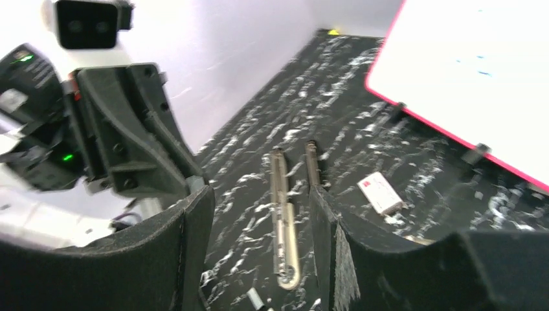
1. how far is the small white box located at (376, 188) off the gripper centerline, left or right? Report lengths in inches.
right 6.8
2. Estimate the camera's range to the small white box. Report lengths in inches. Digits only.
17.8
3. lateral offset of the pink-framed whiteboard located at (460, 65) from the gripper fingers? Report lengths in inches.
right 11.1
4. What's the approach distance from the fingertips to the pink-framed whiteboard? Report lengths in inches. Digits only.
10.9
